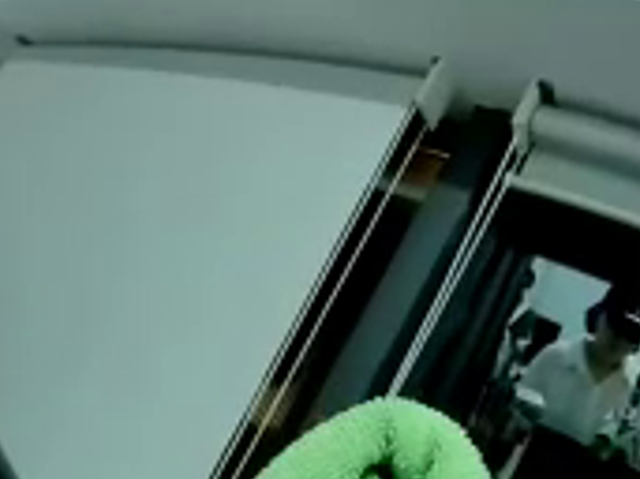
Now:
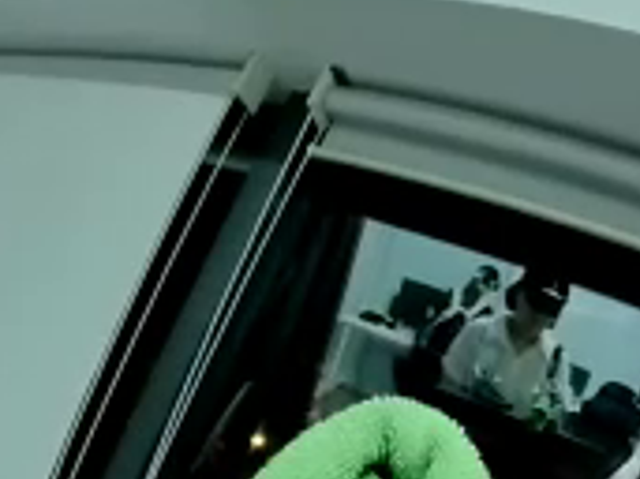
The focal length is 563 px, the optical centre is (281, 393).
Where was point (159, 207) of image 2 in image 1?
[321, 235]
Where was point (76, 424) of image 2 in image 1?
out of view
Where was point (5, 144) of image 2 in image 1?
[125, 146]
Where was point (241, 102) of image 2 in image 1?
[421, 116]
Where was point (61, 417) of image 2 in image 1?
[193, 475]
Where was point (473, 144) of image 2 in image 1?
out of view
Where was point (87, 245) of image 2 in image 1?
[229, 272]
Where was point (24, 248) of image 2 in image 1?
[149, 269]
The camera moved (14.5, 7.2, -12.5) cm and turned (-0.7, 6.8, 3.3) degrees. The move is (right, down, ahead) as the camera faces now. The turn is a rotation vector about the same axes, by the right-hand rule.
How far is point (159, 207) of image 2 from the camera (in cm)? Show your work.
In image 1: (321, 235)
Lens distortion: too large to triangulate
Estimated depth ≈ 85.0 cm
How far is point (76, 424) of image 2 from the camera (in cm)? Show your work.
In image 1: out of view, so can't triangulate
Estimated depth ≈ 84.2 cm
